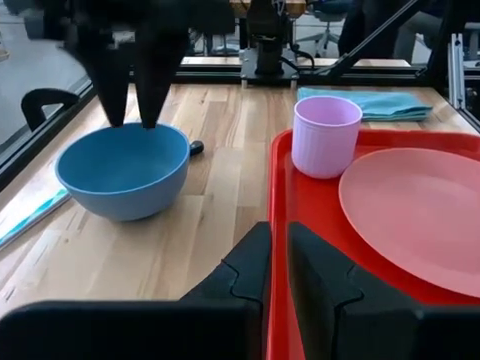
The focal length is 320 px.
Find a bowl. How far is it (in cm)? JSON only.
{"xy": [121, 168], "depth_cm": 44.0}
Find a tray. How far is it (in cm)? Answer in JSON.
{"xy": [303, 196], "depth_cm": 42.3}
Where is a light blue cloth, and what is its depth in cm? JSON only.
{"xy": [387, 106], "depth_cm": 60.3}
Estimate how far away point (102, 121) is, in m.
0.591
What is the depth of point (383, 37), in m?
0.662
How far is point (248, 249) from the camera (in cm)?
8.2
